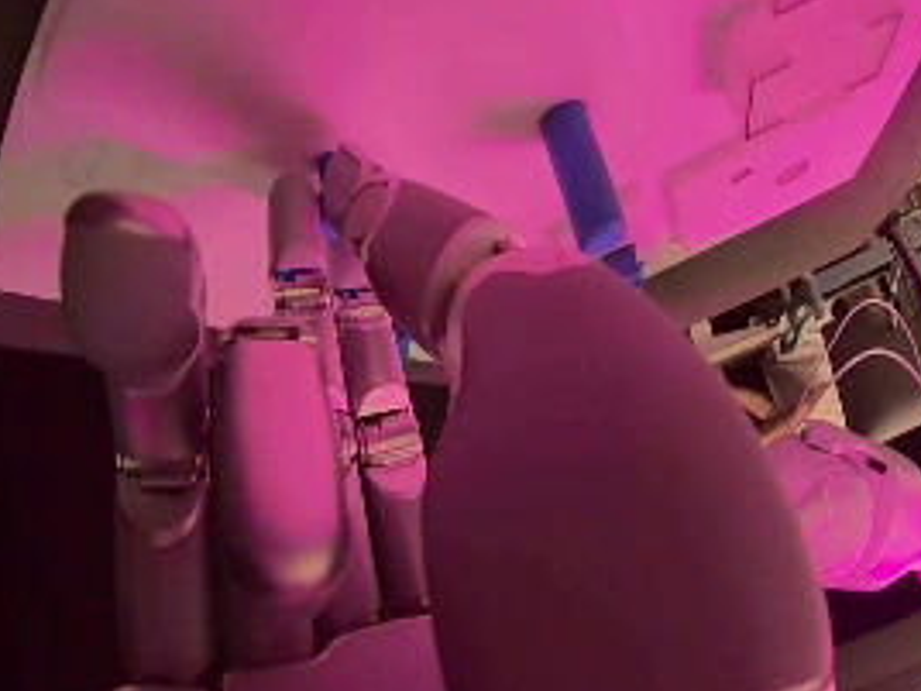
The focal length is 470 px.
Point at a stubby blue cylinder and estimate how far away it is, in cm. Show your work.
Pixel: (582, 173)
Edges: (560, 104), (607, 251)
Size in pixels = √((607 - 560)² + (251 - 104)²) = 154 px
Physical size ≈ 4.3 cm
Distance from the camera = focal length · physical size / size in pixels = 470 · 4.3 / 154 = 13.1 cm
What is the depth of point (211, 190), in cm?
14.6
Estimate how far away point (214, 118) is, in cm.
12.1
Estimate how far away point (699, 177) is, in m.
0.218
